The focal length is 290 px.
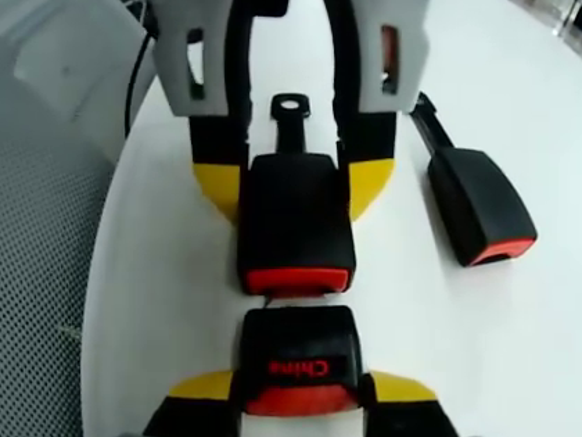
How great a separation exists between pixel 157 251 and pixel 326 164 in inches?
4.13

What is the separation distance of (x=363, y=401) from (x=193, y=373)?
0.08 metres

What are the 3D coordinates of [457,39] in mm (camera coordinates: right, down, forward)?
(240, -268, 318)

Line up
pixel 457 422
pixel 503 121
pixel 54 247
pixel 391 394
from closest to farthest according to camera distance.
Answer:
pixel 391 394, pixel 457 422, pixel 54 247, pixel 503 121

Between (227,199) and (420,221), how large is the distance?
11.0cm

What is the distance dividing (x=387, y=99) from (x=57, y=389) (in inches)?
9.06

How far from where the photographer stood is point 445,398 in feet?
0.37

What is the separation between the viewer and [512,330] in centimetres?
12.7

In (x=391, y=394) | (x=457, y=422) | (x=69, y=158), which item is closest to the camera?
(x=391, y=394)

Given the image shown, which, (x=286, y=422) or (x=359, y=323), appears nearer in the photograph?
(x=286, y=422)

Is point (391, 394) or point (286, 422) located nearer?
point (391, 394)

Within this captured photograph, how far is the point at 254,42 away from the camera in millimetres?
273

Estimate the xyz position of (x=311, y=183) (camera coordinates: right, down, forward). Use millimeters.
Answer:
(10, -17, 141)

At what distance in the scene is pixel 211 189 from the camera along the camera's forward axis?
0.13 meters

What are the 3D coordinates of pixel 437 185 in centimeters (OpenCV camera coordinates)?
(8.9, -2.2, 16.3)

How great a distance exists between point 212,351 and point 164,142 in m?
0.15

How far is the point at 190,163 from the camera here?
185 millimetres

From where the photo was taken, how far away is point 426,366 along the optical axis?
121 millimetres

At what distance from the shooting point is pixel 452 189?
0.15 metres

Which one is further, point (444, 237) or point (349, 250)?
point (444, 237)

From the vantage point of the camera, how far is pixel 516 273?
144 mm

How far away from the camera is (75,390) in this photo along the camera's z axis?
123 mm

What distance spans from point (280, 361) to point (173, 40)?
0.12 metres
